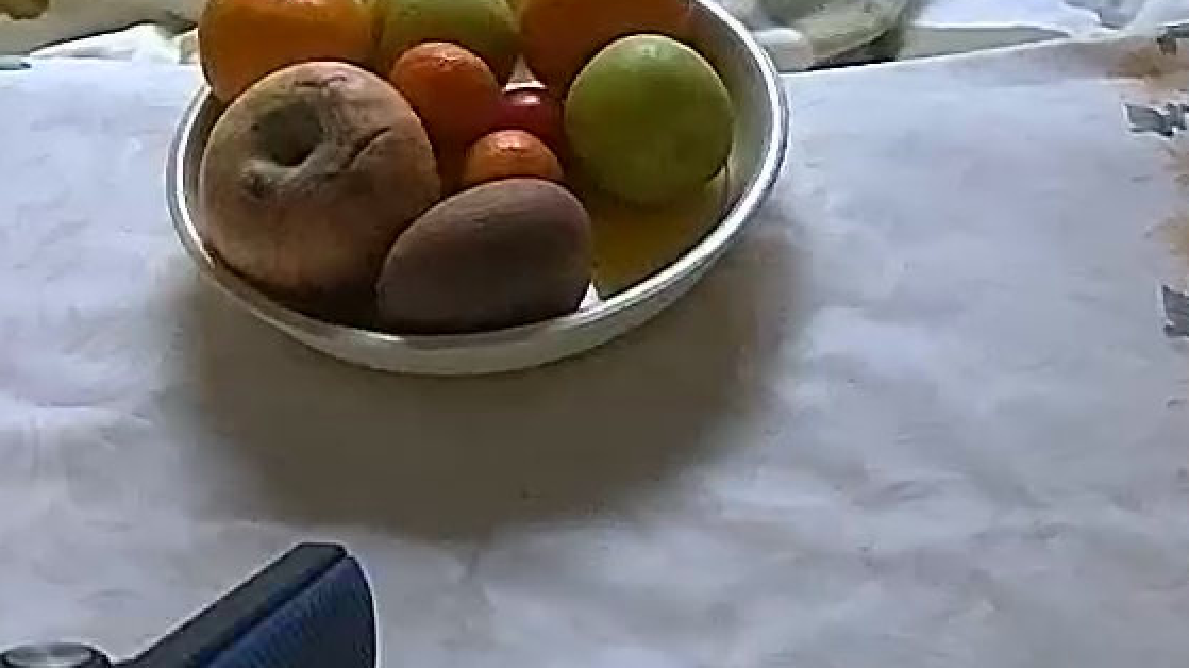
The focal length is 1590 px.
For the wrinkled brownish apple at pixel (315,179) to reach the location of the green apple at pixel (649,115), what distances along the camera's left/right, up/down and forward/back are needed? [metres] 0.087 m to the right, 0.020 m up, 0.058 m forward
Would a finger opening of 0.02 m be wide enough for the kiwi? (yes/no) no
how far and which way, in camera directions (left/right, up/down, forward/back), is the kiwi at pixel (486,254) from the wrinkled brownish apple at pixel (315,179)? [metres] 0.048 m to the right, 0.020 m down, 0.003 m forward
